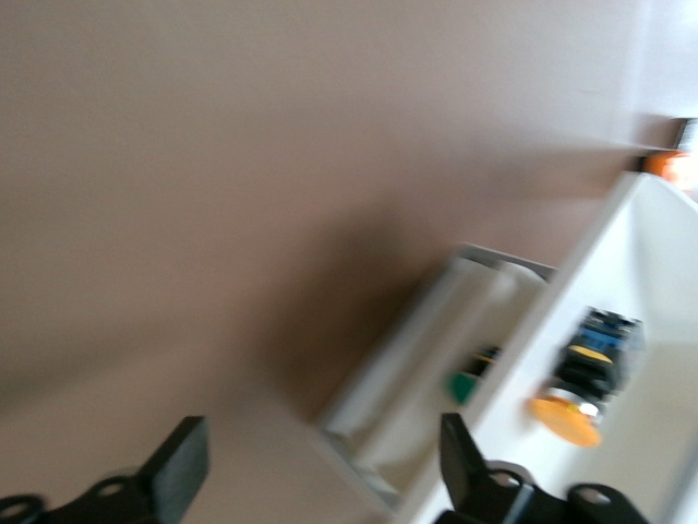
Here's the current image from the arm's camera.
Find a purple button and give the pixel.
Not found.
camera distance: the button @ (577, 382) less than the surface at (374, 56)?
Yes.
